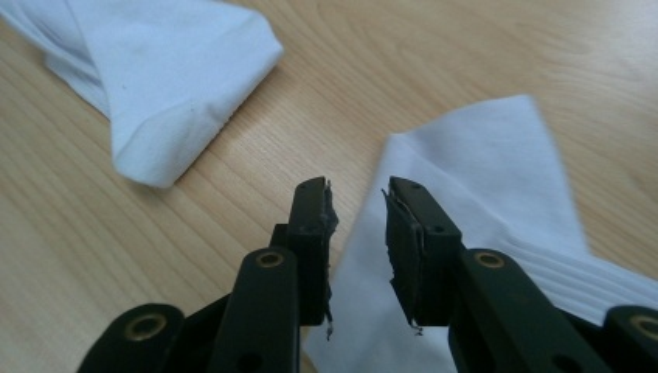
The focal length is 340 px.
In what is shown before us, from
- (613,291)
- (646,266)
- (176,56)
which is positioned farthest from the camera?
(176,56)

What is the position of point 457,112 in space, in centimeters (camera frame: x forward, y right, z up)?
(15.5, 5.9, 3.4)

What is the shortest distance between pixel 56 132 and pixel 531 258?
218 millimetres

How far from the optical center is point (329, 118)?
160 millimetres

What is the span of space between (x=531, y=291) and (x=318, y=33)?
162 mm

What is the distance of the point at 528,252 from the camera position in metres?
0.112

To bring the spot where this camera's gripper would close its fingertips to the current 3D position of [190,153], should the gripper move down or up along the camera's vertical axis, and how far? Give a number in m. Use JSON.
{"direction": "up", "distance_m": 0.021}

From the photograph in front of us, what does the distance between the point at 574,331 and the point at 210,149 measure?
0.485 feet

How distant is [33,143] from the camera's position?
0.167 metres

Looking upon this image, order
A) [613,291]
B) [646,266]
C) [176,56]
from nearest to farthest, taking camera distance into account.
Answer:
[613,291] → [646,266] → [176,56]

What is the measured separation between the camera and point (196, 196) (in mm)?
150

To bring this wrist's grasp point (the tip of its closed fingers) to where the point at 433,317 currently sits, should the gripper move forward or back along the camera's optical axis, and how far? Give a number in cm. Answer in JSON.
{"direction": "back", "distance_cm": 3.5}

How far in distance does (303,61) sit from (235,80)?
0.126ft

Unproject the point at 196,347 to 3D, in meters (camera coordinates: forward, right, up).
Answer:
(0.061, -0.024, -0.029)

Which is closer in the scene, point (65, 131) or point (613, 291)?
point (613, 291)

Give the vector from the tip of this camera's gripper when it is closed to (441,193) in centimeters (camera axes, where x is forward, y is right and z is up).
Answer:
(1.9, 3.5, 0.4)

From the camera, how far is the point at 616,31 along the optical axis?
0.547 ft

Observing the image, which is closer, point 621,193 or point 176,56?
point 621,193

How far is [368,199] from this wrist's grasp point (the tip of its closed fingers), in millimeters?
32

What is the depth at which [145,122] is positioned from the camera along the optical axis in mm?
143

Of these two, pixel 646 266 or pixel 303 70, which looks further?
pixel 303 70

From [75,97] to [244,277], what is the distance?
174 mm

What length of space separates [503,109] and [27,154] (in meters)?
0.230

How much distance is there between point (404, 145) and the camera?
0.151 meters

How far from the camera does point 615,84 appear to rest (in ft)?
0.511

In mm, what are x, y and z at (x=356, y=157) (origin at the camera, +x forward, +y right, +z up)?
(152, 12, 13)

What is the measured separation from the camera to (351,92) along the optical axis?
165mm
